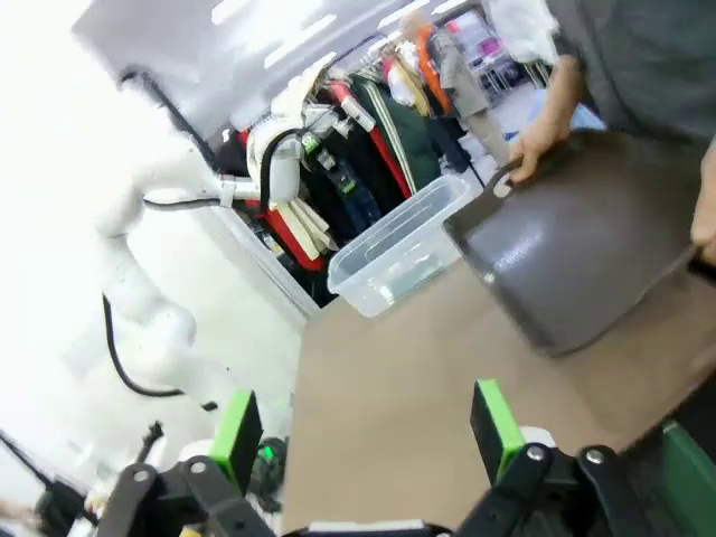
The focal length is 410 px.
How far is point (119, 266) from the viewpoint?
30.21 inches

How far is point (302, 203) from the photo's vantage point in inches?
77.18

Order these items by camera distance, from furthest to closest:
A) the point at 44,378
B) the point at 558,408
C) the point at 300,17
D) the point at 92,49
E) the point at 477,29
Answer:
1. the point at 477,29
2. the point at 300,17
3. the point at 44,378
4. the point at 92,49
5. the point at 558,408

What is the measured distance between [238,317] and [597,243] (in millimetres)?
1839

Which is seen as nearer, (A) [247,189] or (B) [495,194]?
(B) [495,194]

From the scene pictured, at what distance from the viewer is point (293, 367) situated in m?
2.113

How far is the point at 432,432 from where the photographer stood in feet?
1.438

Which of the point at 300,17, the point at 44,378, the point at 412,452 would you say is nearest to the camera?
the point at 412,452

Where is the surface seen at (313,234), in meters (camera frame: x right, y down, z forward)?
(-0.229, -0.219, 2.032)

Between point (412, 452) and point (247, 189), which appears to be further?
point (247, 189)

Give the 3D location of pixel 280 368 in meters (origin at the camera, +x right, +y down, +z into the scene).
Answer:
(-0.423, 0.489, 2.106)

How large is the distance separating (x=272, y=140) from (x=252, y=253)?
1497mm

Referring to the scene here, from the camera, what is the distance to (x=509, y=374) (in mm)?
428

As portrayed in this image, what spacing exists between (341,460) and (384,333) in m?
0.257

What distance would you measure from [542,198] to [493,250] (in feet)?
0.351

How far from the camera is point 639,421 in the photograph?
267 millimetres

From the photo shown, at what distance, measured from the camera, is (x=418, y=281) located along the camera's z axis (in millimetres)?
741

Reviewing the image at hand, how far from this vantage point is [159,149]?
75.2 cm

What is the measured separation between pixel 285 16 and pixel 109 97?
9.228 ft

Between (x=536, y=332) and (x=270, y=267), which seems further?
(x=270, y=267)

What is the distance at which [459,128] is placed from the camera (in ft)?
11.135

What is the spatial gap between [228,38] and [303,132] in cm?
346.9

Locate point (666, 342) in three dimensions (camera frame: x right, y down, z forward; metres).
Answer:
(0.291, 0.062, 0.301)
